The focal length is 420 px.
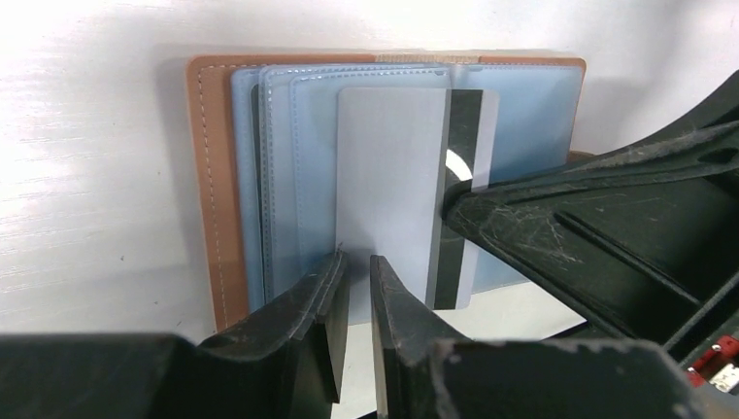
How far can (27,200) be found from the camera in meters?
0.109

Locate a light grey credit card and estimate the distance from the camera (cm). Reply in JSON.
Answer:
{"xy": [386, 181], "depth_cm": 14.5}

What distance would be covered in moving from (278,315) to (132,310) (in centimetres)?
7.1

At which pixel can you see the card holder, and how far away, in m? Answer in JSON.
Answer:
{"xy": [213, 171], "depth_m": 0.125}

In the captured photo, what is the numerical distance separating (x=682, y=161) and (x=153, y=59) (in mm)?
156

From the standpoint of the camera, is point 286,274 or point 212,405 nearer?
point 212,405

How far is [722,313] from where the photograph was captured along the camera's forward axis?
125mm

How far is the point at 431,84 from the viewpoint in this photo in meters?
0.140

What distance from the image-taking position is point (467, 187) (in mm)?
159

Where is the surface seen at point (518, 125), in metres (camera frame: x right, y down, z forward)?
(0.058, -0.033, 0.164)

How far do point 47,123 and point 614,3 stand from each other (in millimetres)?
216

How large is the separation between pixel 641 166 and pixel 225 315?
14.6 cm

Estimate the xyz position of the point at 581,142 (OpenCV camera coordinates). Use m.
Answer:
(0.105, -0.033, 0.207)

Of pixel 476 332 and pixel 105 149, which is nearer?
pixel 105 149

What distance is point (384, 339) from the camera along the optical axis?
0.250 feet

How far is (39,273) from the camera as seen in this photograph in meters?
0.116

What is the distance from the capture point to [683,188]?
0.425ft

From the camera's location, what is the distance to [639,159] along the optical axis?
0.139m

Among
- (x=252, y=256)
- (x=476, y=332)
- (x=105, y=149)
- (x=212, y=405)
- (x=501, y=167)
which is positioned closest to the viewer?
(x=212, y=405)
